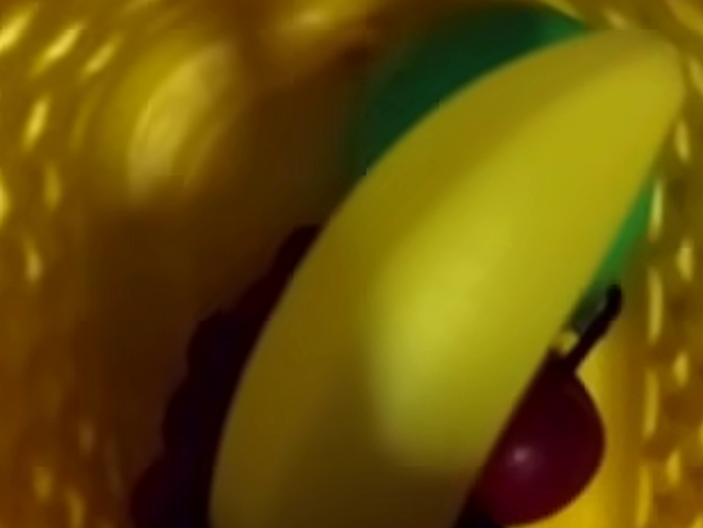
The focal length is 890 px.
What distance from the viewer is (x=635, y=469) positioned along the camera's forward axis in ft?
0.75

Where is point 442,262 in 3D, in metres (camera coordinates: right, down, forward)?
(0.009, 0.000, 0.091)

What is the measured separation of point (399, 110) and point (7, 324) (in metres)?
0.09

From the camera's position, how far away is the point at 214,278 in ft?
0.69

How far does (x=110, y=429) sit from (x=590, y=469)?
0.370 ft

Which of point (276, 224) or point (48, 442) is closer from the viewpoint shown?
point (48, 442)

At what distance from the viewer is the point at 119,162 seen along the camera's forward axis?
20.5 centimetres

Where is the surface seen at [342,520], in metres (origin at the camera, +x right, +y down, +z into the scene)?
(-0.001, 0.028, 0.094)

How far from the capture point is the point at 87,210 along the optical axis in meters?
0.20

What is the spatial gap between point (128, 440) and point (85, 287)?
4.0cm

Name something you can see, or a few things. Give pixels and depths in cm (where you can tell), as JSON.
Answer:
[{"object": "small red fruit", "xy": [544, 454], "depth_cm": 19.0}, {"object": "green fruit", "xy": [476, 55]}, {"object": "banana", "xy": [442, 319], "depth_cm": 9.1}]

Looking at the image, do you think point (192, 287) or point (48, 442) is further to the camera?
point (192, 287)

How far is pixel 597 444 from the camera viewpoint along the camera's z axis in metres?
0.20

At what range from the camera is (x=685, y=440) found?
0.21m

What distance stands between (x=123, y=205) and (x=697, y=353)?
0.472ft

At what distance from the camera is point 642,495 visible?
8.99 inches

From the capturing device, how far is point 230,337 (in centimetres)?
19.0

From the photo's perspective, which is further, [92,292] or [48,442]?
[92,292]
